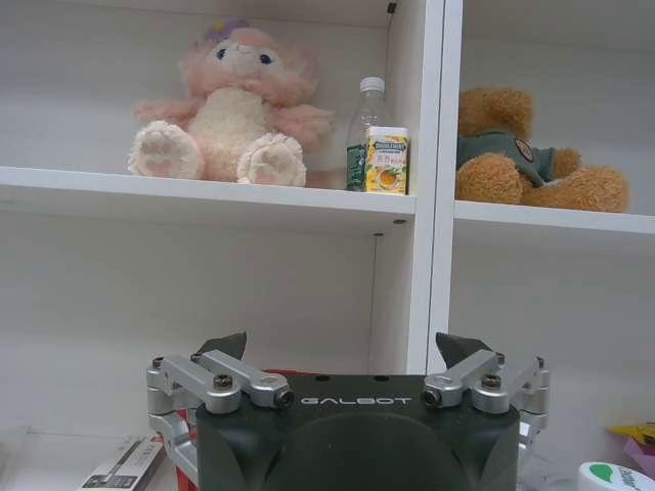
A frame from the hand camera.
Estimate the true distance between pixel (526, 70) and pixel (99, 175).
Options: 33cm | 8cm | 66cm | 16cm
66cm
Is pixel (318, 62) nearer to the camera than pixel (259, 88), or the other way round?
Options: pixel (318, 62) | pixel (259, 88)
pixel (259, 88)
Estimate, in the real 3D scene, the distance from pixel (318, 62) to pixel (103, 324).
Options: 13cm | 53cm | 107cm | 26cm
53cm
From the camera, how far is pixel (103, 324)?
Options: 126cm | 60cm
60cm
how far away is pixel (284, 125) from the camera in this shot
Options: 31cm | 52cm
52cm
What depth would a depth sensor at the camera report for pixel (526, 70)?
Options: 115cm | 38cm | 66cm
66cm
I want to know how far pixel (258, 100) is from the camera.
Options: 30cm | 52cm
52cm
